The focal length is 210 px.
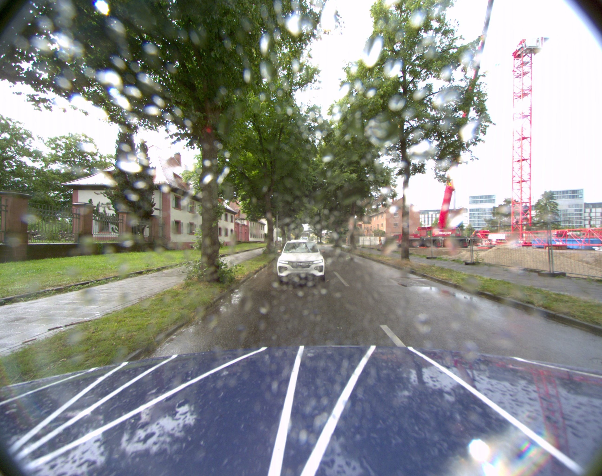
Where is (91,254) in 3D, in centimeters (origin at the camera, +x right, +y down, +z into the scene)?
(-1497, 101, 1499)

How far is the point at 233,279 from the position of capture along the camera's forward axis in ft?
23.0

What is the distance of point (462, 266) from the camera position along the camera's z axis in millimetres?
11473

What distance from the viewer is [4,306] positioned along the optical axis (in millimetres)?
4451

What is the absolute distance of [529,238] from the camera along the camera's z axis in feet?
139

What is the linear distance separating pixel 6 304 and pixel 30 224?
463 inches

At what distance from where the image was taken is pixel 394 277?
9063 mm

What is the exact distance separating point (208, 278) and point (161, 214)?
21.7 m

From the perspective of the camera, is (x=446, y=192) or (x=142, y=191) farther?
(x=446, y=192)

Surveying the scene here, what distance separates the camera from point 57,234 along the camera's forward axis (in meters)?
15.2

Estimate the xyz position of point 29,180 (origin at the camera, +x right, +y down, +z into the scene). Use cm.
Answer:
(-3205, -702, 2483)

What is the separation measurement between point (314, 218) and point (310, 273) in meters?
64.0

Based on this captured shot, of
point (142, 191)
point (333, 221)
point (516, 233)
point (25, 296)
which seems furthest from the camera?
point (516, 233)

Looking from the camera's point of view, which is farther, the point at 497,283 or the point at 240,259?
the point at 240,259

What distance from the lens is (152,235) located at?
2127 cm

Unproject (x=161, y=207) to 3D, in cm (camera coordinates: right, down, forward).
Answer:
(-1547, -358, 2332)

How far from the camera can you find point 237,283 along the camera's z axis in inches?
291

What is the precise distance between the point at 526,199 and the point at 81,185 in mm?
74661

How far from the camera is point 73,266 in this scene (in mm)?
9511

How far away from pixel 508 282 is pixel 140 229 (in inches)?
1062

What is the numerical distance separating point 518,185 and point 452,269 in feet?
180

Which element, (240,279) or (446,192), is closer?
(240,279)

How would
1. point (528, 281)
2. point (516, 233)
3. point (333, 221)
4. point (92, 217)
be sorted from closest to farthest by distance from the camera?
point (528, 281)
point (92, 217)
point (333, 221)
point (516, 233)
